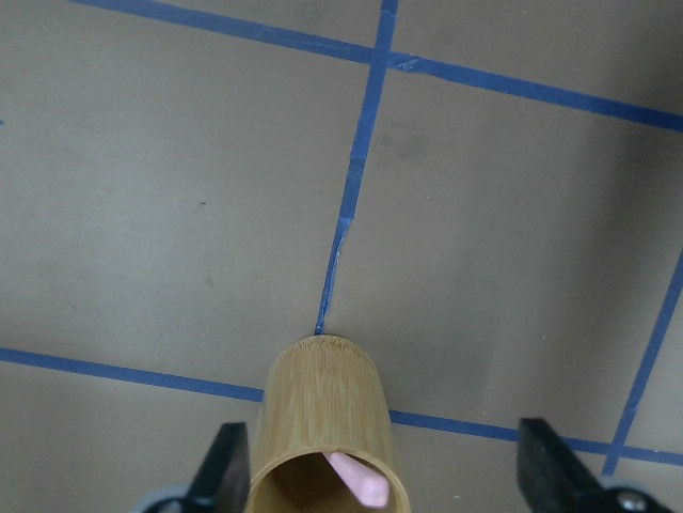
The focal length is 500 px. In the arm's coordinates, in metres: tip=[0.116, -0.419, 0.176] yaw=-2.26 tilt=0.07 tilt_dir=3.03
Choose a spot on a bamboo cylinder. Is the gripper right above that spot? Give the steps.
Bamboo cylinder: pixel (323, 405)
Going straight down, the gripper lands at: (350, 295)
Offset right in the picture ≈ -0.019 m
Offset up in the picture ≈ -0.035 m
Picture right, in the arm's axes = (cos(yaw), sin(yaw)) = (cos(-2.26), sin(-2.26)) = (-0.636, -0.772)
Picture up, in the arm's axes = (-sin(yaw), cos(yaw)) = (0.772, -0.636)
Move = offset right × picture right + offset up × picture up = -0.019 × (-0.636, -0.772) + (-0.035) × (0.772, -0.636) = (-0.015, 0.037) m
Target = tip + move = (0.116, -0.419) + (-0.015, 0.037) = (0.101, -0.382) m
Length of the move = √((-0.015)² + 0.037²) = 0.040 m
Lined up (within 0.02 m)? 0.040 ≥ 0.02, so no
